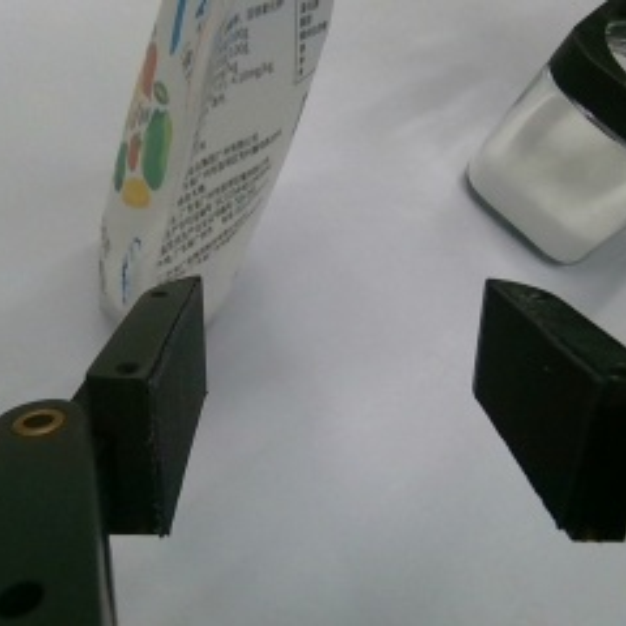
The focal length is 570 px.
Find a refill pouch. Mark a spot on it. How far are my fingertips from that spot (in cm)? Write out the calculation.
Where the fingertips would meet: pixel (337, 323), depth ~ 11.2 cm
Refill pouch: pixel (236, 48), depth ~ 12.6 cm
Forward = object depth - fingertip depth = 12.6 - 11.2 = 1.4 cm
Right of the fingertips ~ -2.1 cm
Down from the fingertips ~ -6.1 cm
Straight-line distance = sqrt(forward**2 + right**2 + down**2) = sqrt(1.4**2 + (-2.1)**2 + (-6.1)**2) = 6.6 cm
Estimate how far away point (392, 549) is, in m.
0.178
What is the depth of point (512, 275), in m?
0.256
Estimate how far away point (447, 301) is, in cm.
23.7
